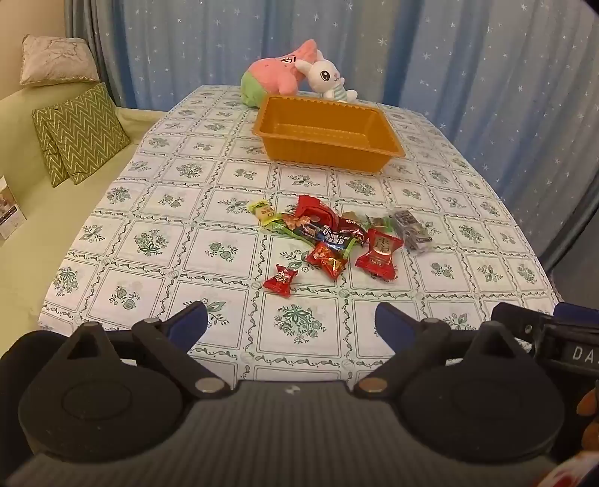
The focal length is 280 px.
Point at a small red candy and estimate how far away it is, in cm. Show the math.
Position in the image: (282, 280)
Opposite edges: (275, 293), (284, 266)
Span in pixels = √((284 − 275)² + (293 − 266)²) = 28 px
Actual span ≈ 3.3 cm
Depth = focal length × actual span / span in pixels = 280 × 3.3 / 28 = 33.0 cm
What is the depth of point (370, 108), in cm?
58.8
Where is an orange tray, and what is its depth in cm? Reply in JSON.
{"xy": [326, 144], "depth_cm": 44.8}
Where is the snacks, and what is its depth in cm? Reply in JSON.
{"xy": [326, 236], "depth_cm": 35.8}
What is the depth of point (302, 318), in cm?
29.2
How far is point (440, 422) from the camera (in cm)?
4.3
